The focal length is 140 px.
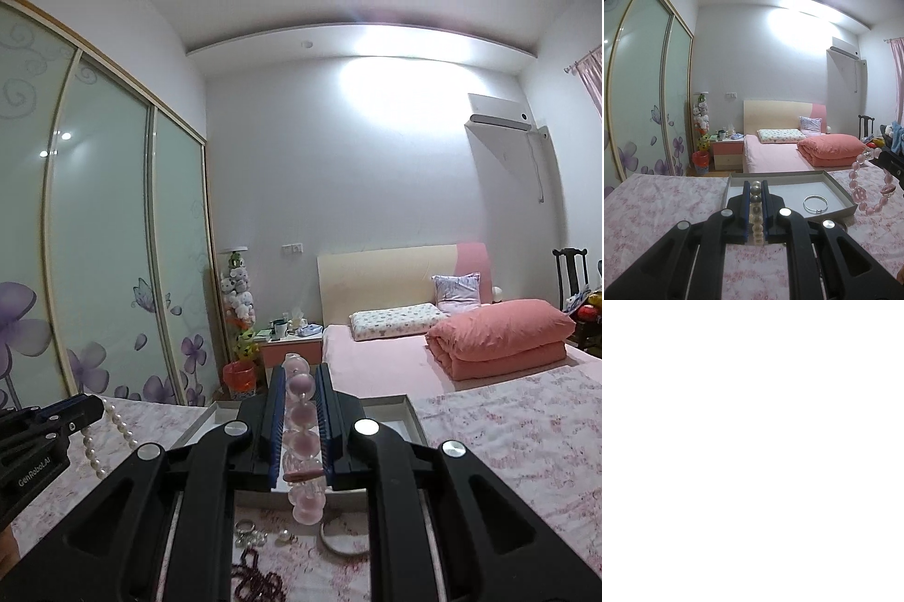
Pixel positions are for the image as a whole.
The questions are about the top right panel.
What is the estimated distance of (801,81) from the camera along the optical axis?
2.141 m

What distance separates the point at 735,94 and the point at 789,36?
149.5cm

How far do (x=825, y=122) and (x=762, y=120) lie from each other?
114.9cm

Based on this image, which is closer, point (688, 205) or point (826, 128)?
point (688, 205)

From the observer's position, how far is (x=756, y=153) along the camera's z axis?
61.01 inches

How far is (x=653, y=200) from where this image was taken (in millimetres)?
318

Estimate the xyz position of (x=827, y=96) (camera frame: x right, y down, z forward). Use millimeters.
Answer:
(1369, -1006, 2249)

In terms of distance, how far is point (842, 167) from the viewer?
1.201m

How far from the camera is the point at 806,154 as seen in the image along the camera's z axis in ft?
4.717

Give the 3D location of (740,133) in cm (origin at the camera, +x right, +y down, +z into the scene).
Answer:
(-23.2, -27.3, 230.0)

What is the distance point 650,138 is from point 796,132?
1.927 metres

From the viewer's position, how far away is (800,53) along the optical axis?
1.980m

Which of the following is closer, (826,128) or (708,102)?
(708,102)

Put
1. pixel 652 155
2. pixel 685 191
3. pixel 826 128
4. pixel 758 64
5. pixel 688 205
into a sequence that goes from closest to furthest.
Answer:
pixel 688 205 < pixel 685 191 < pixel 652 155 < pixel 758 64 < pixel 826 128

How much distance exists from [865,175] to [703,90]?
2.292 metres

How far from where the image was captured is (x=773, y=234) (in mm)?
63

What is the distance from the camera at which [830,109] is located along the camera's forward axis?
232.6 cm

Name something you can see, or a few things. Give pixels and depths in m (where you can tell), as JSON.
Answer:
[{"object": "floral pink bedspread", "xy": [652, 203], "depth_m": 0.307}, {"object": "pearl strand", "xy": [756, 207]}, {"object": "grey tray", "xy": [840, 186], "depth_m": 0.355}, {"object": "pink bead bracelet", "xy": [869, 184]}, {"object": "silver bangle", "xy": [816, 203]}]
